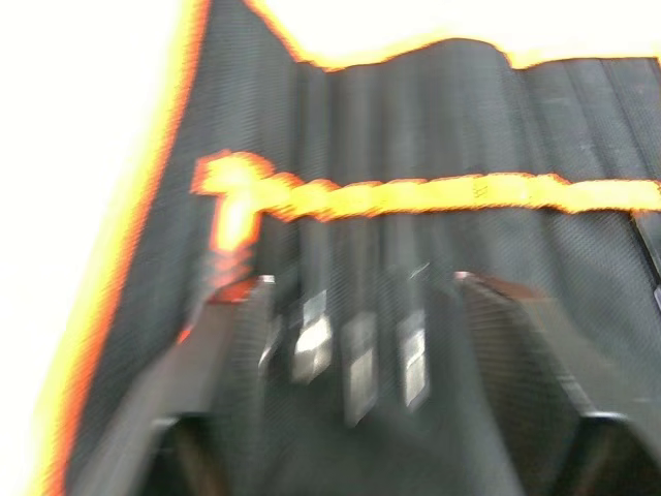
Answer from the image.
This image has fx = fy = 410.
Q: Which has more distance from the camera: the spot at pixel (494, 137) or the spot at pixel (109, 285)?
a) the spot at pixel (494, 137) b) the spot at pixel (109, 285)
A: a
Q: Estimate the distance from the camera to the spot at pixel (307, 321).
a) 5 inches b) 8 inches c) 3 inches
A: a
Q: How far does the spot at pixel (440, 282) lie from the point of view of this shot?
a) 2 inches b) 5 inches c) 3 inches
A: b
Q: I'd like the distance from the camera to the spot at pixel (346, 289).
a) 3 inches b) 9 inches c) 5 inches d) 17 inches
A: c
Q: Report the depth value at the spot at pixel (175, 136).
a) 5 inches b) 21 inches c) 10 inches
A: a
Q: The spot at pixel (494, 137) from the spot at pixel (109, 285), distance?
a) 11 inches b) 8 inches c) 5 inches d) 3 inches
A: c
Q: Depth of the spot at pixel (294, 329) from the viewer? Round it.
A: 5 inches
